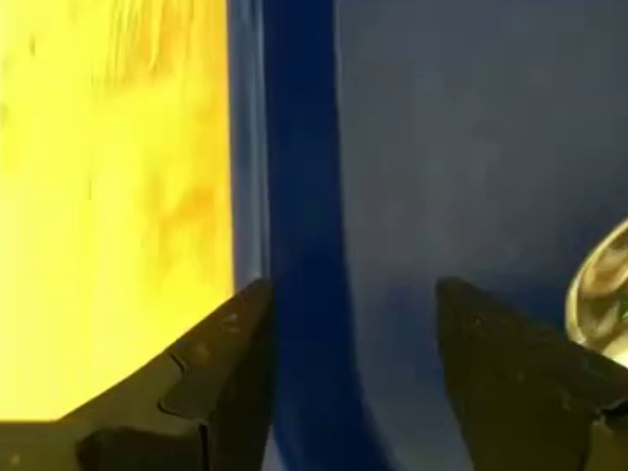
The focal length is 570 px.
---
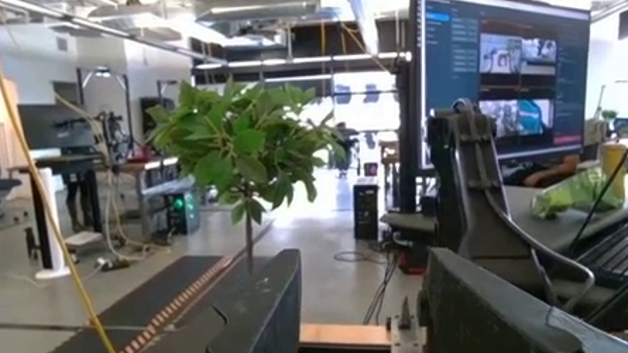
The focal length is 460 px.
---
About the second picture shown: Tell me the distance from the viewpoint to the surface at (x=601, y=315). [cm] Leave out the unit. 63.9
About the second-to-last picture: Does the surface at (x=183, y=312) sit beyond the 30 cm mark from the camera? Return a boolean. False
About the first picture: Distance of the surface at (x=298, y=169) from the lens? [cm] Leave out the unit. 13.7
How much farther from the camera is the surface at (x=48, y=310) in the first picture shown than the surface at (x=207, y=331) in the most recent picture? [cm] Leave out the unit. 11.7
